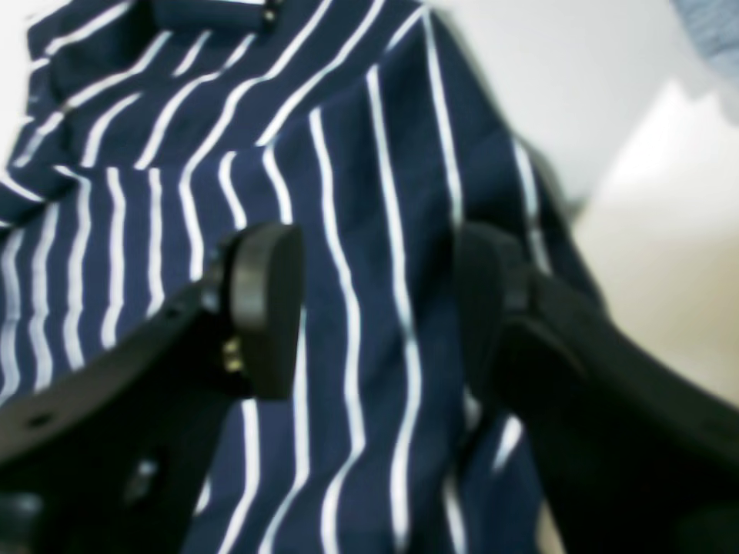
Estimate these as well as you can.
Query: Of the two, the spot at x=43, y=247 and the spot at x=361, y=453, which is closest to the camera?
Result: spot at x=361, y=453
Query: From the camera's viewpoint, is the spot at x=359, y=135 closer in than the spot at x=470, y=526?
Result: Nope.
